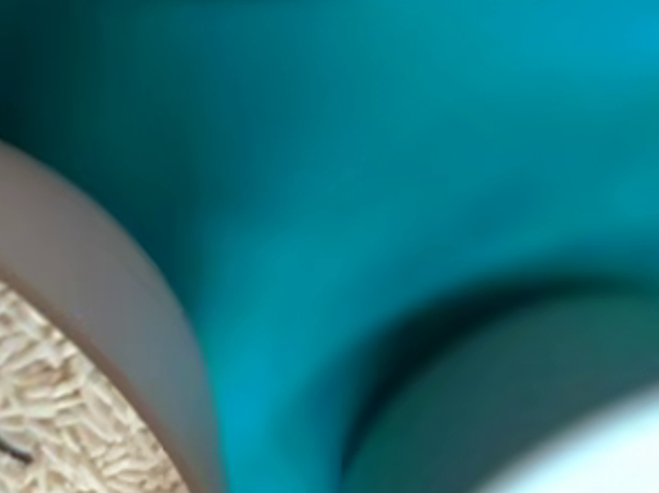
**Question:** The point at (240, 456) is how far from the camera?
**Answer:** 5.9 inches

**Question:** Range to the point at (577, 170)?
**Answer:** 5.5 inches

**Question:** Does the point at (32, 65) sit beyond the 2 inches mark from the camera? (yes/no)
**Answer:** Yes

**Question:** The point at (597, 63) or the point at (79, 246), farther from camera?
**Answer:** The point at (597, 63)

